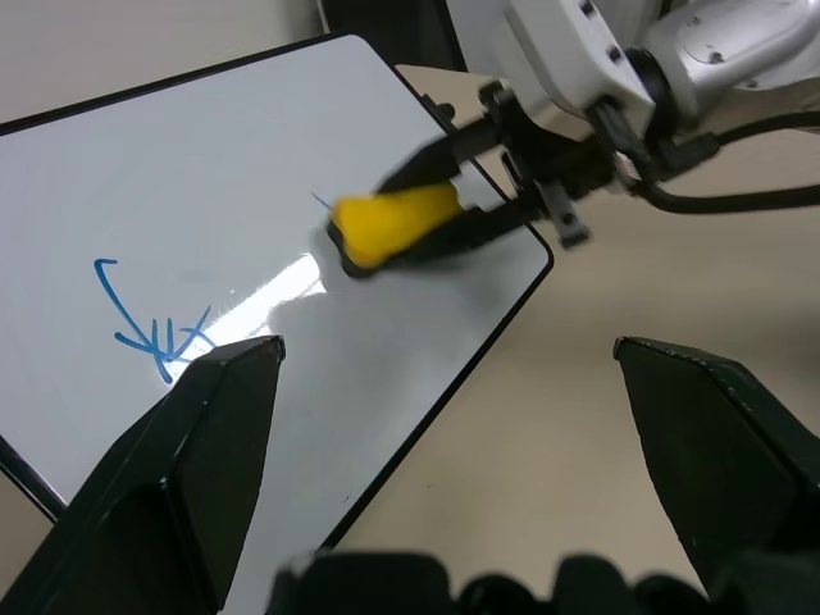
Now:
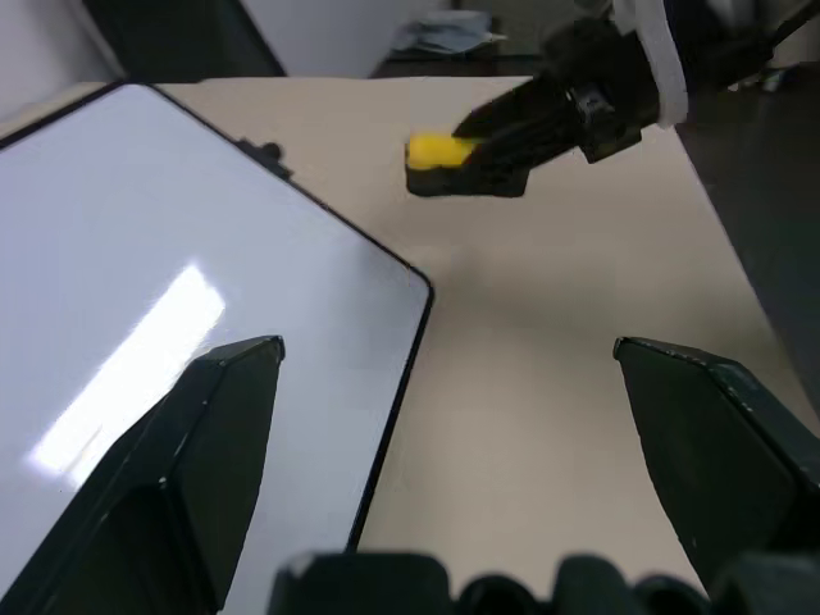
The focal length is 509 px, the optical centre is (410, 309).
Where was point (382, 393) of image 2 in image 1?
[482, 325]
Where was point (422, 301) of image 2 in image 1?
[537, 269]
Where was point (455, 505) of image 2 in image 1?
[521, 436]
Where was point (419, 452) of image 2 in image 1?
[501, 384]
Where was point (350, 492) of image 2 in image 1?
[433, 389]
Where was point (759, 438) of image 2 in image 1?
on the gripper
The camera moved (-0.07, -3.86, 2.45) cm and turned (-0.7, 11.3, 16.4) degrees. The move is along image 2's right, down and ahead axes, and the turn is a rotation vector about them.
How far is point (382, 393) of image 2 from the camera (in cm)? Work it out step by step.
In image 1: (482, 325)
Lens distortion: small
Without the rotation = (482, 325) rotated by (0.7, -11.3, -16.4) degrees = (383, 312)
Disparity in y = 312 - 393 = -81 px
Pixels from centre = 312 - 309 = 3 px
Depth = (focal length · move down - pixels from centre · move ahead) / disparity = (509 · (-3.86) - 3 · 2.45) / (-81) = (-1964.74 - 7.35) / (-81) = -1972.09 / (-81) = 24.3 cm
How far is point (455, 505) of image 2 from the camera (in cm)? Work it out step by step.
In image 1: (521, 436)
Lens distortion: small
Without the rotation = (521, 436) rotated by (0.7, -11.3, -16.4) degrees = (449, 405)
Disparity in y = 405 - 505 = -100 px
Pixels from centre = 405 - 309 = 96 px
Depth = (focal length · move down - pixels from centre · move ahead) / disparity = (509 · (-3.86) - 96 · 2.45) / (-100) = (-1964.74 - 235.2) / (-100) = -2199.94 / (-100) = 22.0 cm
